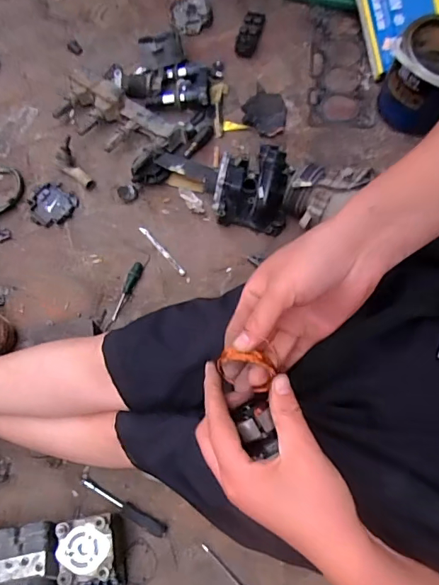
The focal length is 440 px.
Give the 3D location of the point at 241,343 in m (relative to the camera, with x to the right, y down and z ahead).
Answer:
(0.016, 0.038, 0.328)

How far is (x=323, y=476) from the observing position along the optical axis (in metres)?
0.290

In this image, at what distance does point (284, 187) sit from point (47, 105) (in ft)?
1.863

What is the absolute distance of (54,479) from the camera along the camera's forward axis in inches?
29.22

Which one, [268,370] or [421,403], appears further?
[421,403]

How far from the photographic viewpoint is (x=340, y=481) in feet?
0.957

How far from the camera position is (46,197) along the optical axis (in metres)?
0.906

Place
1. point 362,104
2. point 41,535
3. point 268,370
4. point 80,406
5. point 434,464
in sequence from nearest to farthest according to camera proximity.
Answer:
point 268,370 < point 434,464 < point 80,406 < point 41,535 < point 362,104

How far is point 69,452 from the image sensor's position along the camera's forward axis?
2.048 ft

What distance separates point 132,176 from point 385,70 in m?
0.604

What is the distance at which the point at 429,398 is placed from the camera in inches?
15.36

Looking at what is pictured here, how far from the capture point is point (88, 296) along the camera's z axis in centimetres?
85.1

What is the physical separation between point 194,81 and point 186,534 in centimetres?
89.7

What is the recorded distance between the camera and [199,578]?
0.694m

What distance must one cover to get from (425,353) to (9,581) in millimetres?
632

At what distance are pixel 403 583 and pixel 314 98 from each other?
3.126 feet

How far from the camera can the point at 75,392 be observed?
1.876 feet

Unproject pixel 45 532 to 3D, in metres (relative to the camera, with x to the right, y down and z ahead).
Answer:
(-0.262, 0.362, 0.650)

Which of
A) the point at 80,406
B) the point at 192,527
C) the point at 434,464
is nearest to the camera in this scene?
the point at 434,464

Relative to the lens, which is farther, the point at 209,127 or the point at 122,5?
the point at 122,5

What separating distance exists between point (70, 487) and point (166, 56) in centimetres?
85.9

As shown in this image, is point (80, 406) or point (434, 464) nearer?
point (434, 464)

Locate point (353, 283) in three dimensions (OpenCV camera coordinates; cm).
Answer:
(9.4, -0.6, 31.9)
